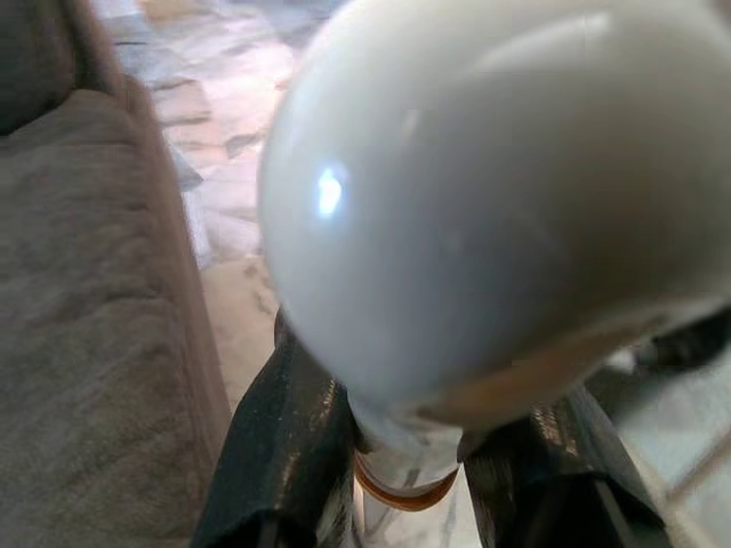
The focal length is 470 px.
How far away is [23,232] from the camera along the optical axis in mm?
397

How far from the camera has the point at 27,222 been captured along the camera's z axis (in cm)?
40.5

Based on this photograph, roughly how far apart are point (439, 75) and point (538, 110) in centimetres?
1.3

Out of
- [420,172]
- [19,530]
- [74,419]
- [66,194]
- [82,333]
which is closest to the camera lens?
[420,172]

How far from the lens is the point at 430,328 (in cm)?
6.2

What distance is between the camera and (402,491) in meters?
0.097

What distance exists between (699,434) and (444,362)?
98.7 cm

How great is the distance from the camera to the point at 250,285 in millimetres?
1107

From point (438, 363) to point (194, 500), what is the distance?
271mm

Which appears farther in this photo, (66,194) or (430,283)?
(66,194)

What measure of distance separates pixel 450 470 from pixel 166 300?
354 mm

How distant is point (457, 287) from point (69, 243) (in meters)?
0.425

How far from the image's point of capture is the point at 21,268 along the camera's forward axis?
14.39 inches

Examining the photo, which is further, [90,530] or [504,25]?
[90,530]

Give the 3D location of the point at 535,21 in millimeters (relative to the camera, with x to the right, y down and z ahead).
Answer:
(22, -33, 61)

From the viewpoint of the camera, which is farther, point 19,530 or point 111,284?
point 111,284

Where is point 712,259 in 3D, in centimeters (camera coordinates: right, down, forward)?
(4.7, -0.2, 6.4)

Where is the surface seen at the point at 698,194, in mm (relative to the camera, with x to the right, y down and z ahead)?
(42, -10, 59)

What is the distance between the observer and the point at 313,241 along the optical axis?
0.222ft

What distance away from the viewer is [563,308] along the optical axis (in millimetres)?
60

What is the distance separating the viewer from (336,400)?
0.223 feet

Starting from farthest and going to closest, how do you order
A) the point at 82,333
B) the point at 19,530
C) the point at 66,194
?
1. the point at 66,194
2. the point at 82,333
3. the point at 19,530

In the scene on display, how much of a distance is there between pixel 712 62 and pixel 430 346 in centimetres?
5.4
